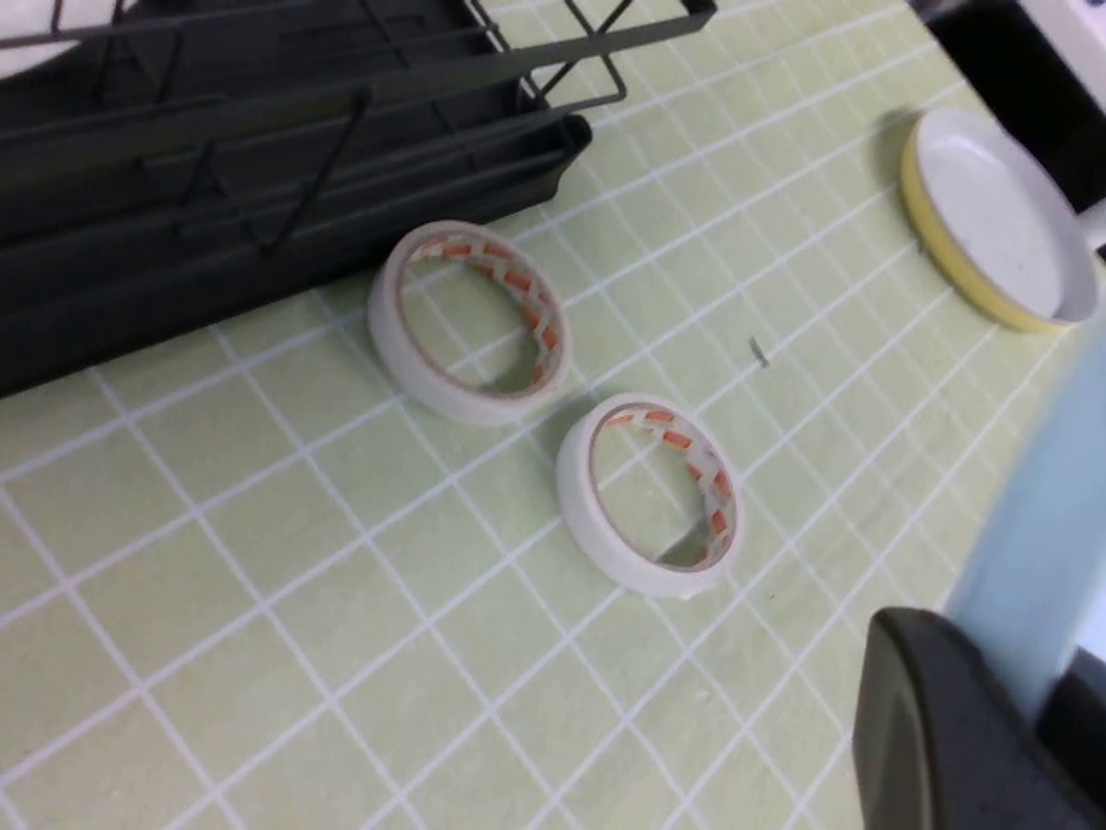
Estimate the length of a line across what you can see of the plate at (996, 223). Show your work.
Actual size: about 18.5 cm
Edge pixels: (920, 117), (1069, 326)
Size in the image = sqrt((1069 - 920)^2 + (326 - 117)^2) = 257 px
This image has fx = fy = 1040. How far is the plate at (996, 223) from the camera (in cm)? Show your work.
Distance from the camera = focal length * actual size / size in the image = 1040 * 18.5 / 257 = 74.9 cm
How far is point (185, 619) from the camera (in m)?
0.345
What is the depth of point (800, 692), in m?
0.475
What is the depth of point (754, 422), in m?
0.543
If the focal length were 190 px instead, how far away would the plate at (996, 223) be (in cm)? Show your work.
Distance from the camera = focal length * actual size / size in the image = 190 * 18.5 / 257 = 13.7 cm
